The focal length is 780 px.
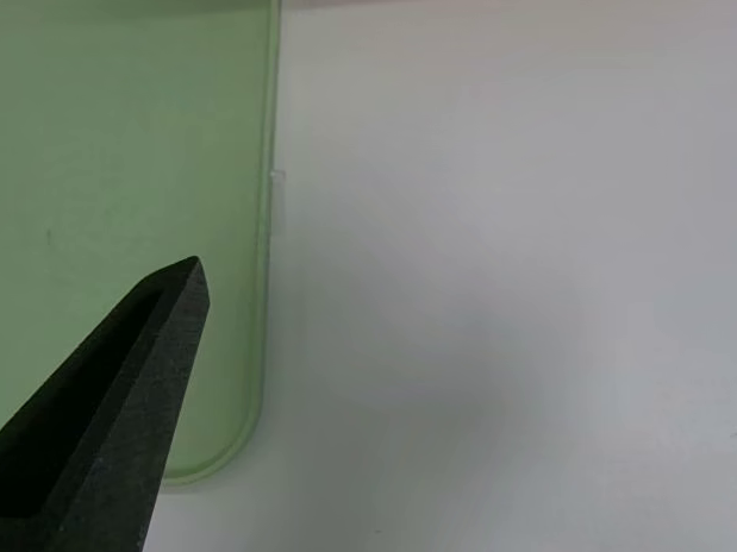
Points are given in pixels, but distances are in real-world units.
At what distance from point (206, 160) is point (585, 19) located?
18.7 centimetres

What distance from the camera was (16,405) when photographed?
350 mm

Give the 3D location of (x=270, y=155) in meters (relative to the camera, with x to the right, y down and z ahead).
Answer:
(-0.044, -0.055, 0.362)

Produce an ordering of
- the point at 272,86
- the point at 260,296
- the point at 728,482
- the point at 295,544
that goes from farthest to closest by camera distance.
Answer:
the point at 272,86 > the point at 260,296 > the point at 295,544 > the point at 728,482

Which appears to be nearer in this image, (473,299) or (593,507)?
(593,507)

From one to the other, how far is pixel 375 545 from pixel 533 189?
163mm

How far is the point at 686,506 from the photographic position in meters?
0.282

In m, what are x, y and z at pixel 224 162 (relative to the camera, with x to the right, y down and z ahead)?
(-0.066, -0.052, 0.367)

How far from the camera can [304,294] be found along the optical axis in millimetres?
340

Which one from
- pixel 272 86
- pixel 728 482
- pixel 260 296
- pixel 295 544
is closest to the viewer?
pixel 728 482

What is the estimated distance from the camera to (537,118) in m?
0.345

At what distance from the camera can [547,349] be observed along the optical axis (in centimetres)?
31.2

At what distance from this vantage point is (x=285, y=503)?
0.313 m

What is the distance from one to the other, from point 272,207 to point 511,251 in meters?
0.110

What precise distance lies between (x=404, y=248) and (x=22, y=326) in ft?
0.580

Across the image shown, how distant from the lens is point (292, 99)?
372mm

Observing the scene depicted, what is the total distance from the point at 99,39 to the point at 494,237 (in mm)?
225

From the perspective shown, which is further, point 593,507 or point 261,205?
point 261,205

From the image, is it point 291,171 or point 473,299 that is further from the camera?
point 291,171

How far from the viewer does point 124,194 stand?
37.2 cm

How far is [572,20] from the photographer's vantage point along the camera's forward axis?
0.357 metres

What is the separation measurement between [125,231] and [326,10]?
0.143 meters

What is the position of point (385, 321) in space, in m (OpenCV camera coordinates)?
(0.008, 0.020, 0.329)
